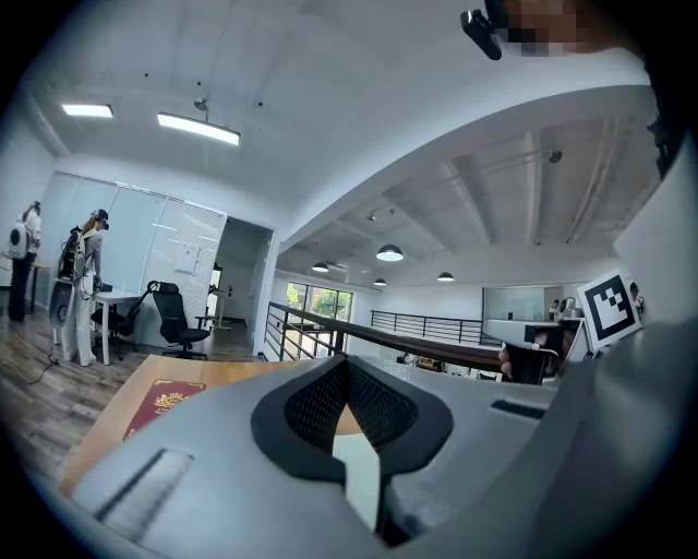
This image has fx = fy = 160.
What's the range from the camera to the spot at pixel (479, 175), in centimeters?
229.3 centimeters
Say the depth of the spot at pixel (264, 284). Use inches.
107.8 inches
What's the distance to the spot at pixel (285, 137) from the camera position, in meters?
2.106 meters
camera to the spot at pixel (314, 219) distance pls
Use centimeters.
200.9 centimeters
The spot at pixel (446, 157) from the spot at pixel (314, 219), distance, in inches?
61.9 inches
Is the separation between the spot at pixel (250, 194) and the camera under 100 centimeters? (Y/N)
N
